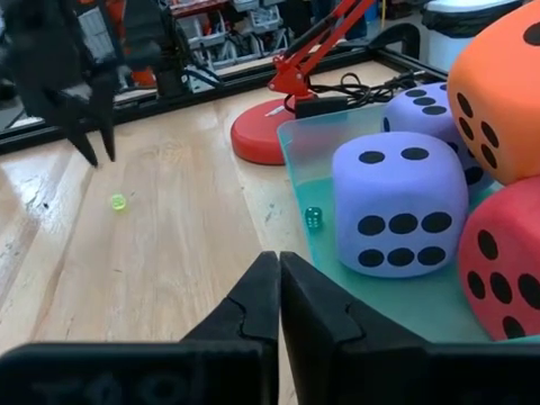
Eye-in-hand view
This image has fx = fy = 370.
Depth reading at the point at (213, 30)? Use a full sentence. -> The point at (213, 30) appears at a camera distance of 1.994 metres.
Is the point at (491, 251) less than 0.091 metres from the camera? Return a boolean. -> false
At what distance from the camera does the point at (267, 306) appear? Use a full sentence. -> In this image, the depth of the point at (267, 306) is roughly 0.071 metres.
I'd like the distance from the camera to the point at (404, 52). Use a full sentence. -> Seen from the camera, the point at (404, 52) lies at a depth of 0.679 metres.
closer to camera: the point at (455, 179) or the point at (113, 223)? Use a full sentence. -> Between the point at (455, 179) and the point at (113, 223), the one that comes first in depth is the point at (455, 179).
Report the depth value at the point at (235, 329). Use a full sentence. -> Measured from the camera, the point at (235, 329) is 0.062 metres away.
